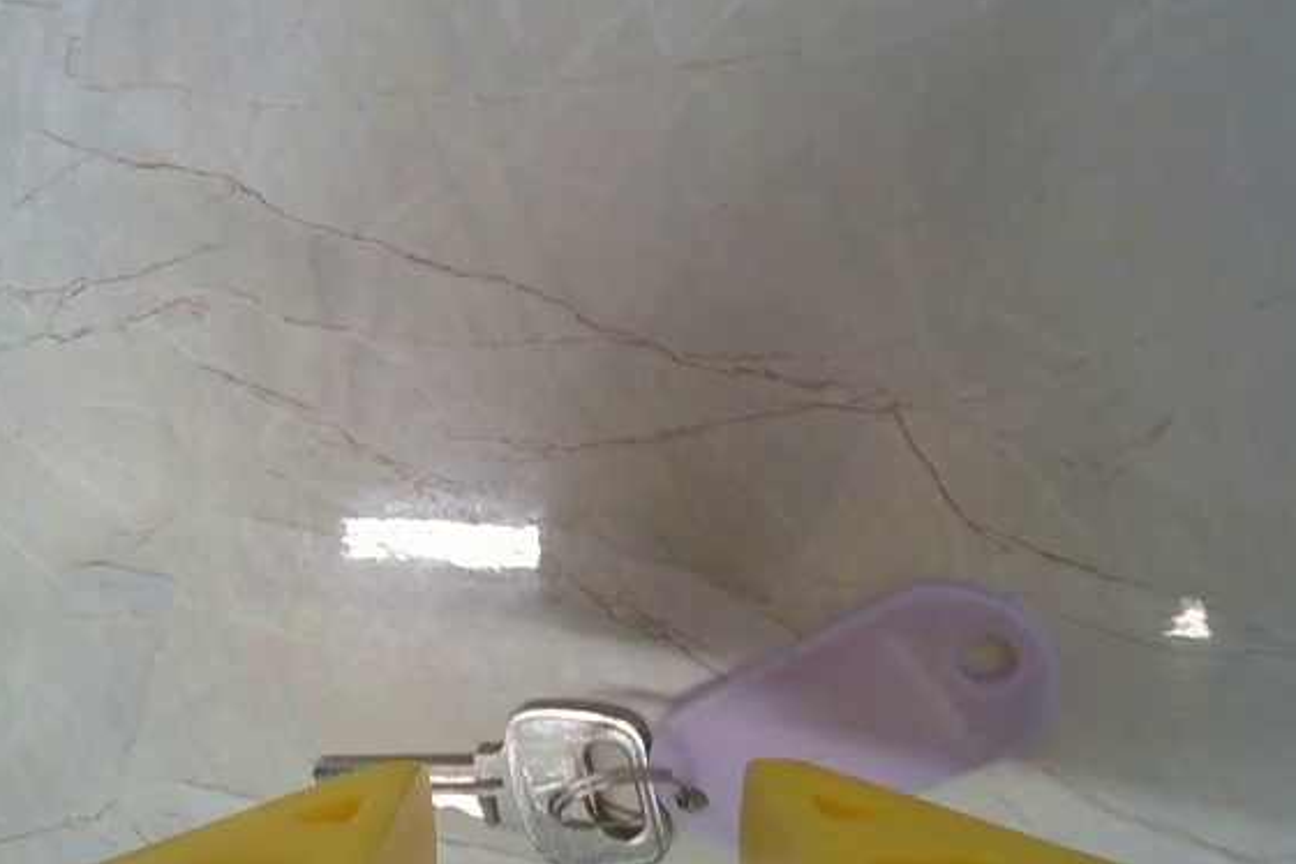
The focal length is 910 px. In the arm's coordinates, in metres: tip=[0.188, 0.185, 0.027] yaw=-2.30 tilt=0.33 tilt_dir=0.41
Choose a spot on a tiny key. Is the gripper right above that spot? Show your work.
Tiny key: at (520, 784)
Going straight down, the gripper lands at: (632, 698)
Offset right in the picture: about -0.015 m
Offset up in the picture: about -0.016 m
Picture right, in the arm's axes = (cos(yaw), sin(yaw)) = (cos(-2.30), sin(-2.30)) = (-0.666, -0.746)
Picture up, in the arm's axes = (-sin(yaw), cos(yaw)) = (0.746, -0.666)
Move = offset right * picture right + offset up * picture up = -0.015 * (-0.666, -0.746) + (-0.016) * (0.746, -0.666) = (-0.002, 0.022) m
New position = tip + move = (0.188, 0.185) + (-0.002, 0.022) = (0.186, 0.207) m
Distance to move = sqrt((-0.002)^2 + 0.022^2) = 0.022 m
Lined up (within 0.02 m)? 0.022 >= 0.02, so no
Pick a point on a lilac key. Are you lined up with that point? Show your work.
Lilac key: at (932, 682)
Going straight down, the gripper lands at: (632, 698)
Offset right in the picture: about 0.033 m
Offset up in the picture: about 0.008 m
Picture right, in the arm's axes = (cos(yaw), sin(yaw)) = (cos(-2.30), sin(-2.30)) = (-0.666, -0.746)
Picture up, in the arm's axes = (-sin(yaw), cos(yaw)) = (0.746, -0.666)
Move = offset right * picture right + offset up * picture up = 0.033 * (-0.666, -0.746) + 0.008 * (0.746, -0.666) = (-0.016, -0.030) m
New position = tip + move = (0.188, 0.185) + (-0.016, -0.030) = (0.172, 0.155) m
Distance to move = sqrt((-0.016)^2 + (-0.030)^2) = 0.034 m
Lined up (within 0.02 m)? 0.034 >= 0.02, so no
